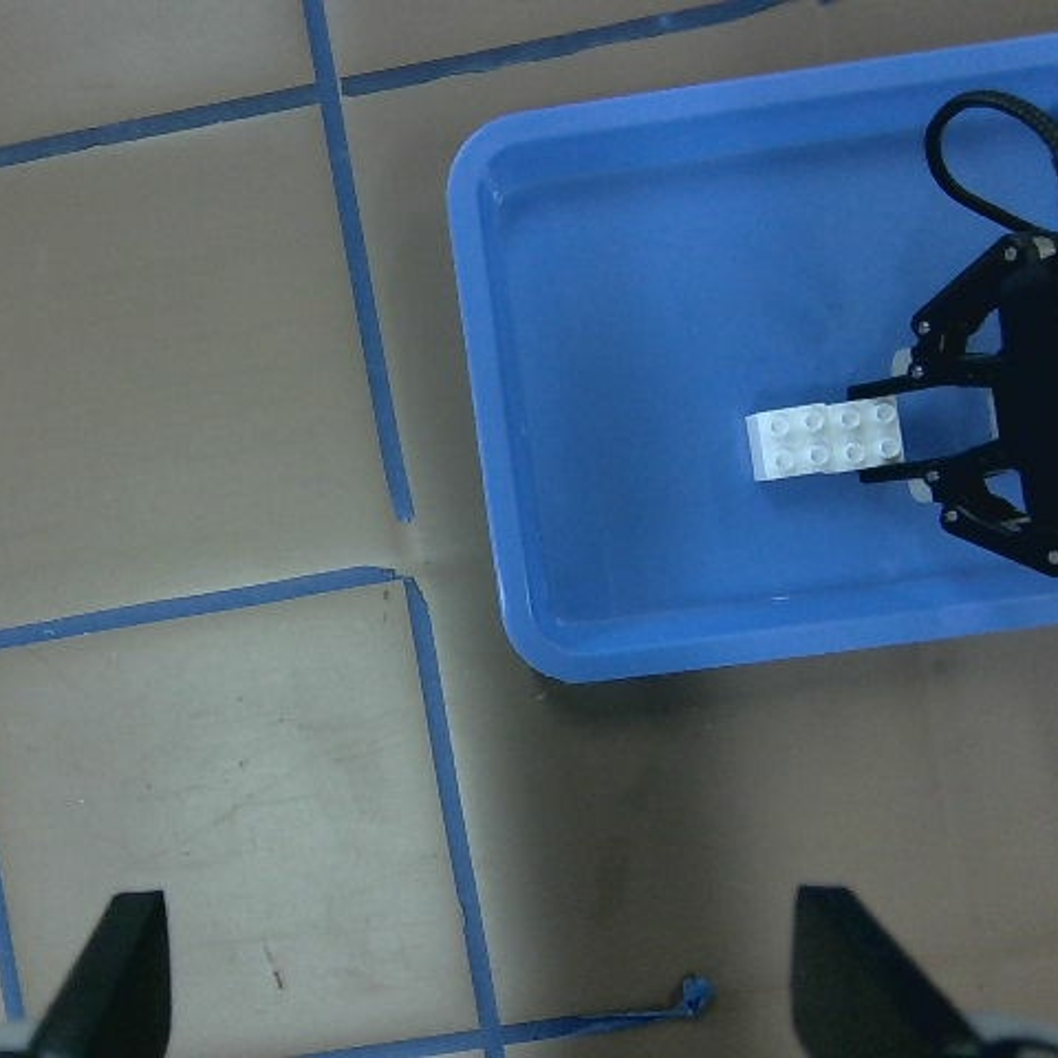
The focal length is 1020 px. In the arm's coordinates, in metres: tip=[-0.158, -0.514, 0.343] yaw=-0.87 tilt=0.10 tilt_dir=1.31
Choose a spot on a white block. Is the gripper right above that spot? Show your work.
White block: at (854, 435)
Spot straight below the gripper: (474, 633)
Gap right in the image ≈ 0.179 m
Gap up in the image ≈ 0.095 m
Image right, in the arm's axes = (cos(yaw), sin(yaw)) = (cos(-0.87), sin(-0.87)) = (0.645, -0.764)
Image up, in the arm's axes = (-sin(yaw), cos(yaw)) = (0.764, 0.645)
Move = gap right × image right + gap up × image up = 0.179 × (0.645, -0.764) + 0.095 × (0.764, 0.645) = (0.188, -0.075) m
Goal = tip + move = (-0.158, -0.514) + (0.188, -0.075) = (0.030, -0.589) m
Distance to move = √(0.188² + (-0.075)²) = 0.202 m
Lined up (within 0.02 m)? 0.202 ≥ 0.02, so no
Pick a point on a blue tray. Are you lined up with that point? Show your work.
Blue tray: at (688, 258)
Spot straight below the gripper: (474, 633)
Gap right in the image ≈ 0.106 m
Gap up in the image ≈ 0.184 m
Image right, in the arm's axes = (cos(yaw), sin(yaw)) = (cos(-0.87), sin(-0.87)) = (0.645, -0.764)
Image up, in the arm's axes = (-sin(yaw), cos(yaw)) = (0.764, 0.645)
Move = gap right × image right + gap up × image up = 0.106 × (0.645, -0.764) + 0.184 × (0.764, 0.645) = (0.209, 0.038) m
Goal = tip + move = (-0.158, -0.514) + (0.209, 0.038) = (0.051, -0.476) m
Distance to move = √(0.209² + 0.038²) = 0.212 m
Lined up (within 0.02 m)? 0.212 ≥ 0.02, so no
